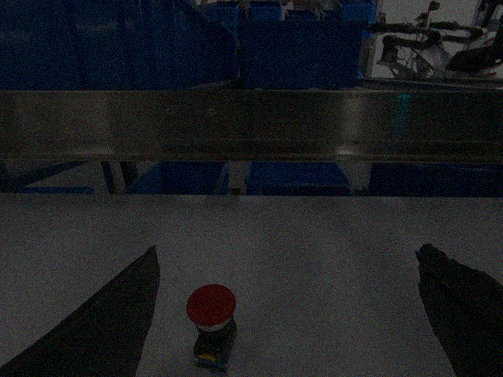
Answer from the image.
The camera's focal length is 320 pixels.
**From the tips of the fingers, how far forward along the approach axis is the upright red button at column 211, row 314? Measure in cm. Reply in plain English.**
Something like 7.9 centimeters.

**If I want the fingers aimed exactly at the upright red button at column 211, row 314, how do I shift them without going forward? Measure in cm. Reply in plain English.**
The move is 4.3 centimeters left and 12.2 centimeters down.

